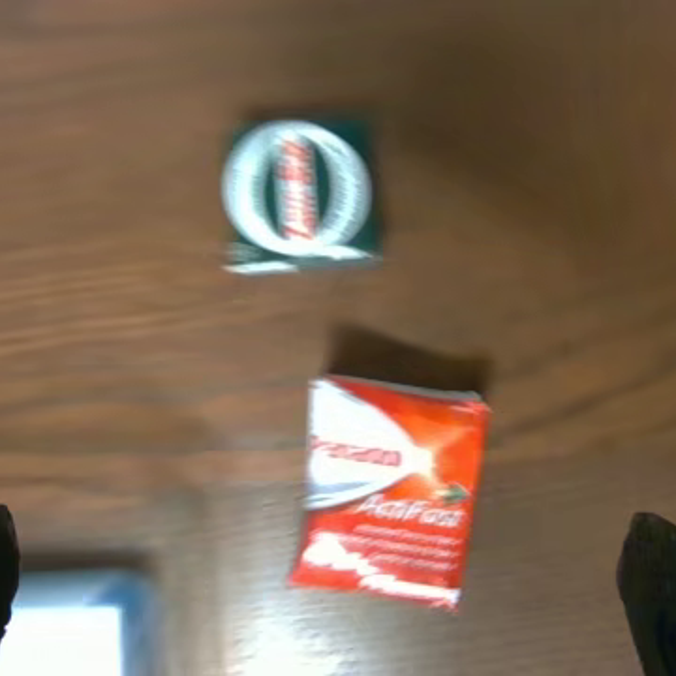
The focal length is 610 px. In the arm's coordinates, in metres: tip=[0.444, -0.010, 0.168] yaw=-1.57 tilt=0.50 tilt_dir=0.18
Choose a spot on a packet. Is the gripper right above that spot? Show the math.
Packet: pixel (395, 432)
Spot straight below the gripper: (354, 449)
Error right in the picture ≈ 0.016 m
Error up in the picture ≈ 0.007 m
Picture right, in the arm's axes = (cos(yaw), sin(yaw)) = (cos(-1.57), sin(-1.57)) = (0.001, -1.000)
Picture up, in the arm's axes = (-sin(yaw), cos(yaw)) = (1.000, 0.001)
Move = error right × picture right + error up × picture up = 0.016 × (0.001, -1.000) + 0.007 × (1.000, 0.001) = (0.007, -0.016) m
Goal = tip + move = (0.444, -0.010) + (0.007, -0.016) = (0.451, -0.026) m
Length of the move = √(0.007² + (-0.016)²) = 0.017 m
Lined up (within 0.02 m)? 0.017 < 0.02, so yes
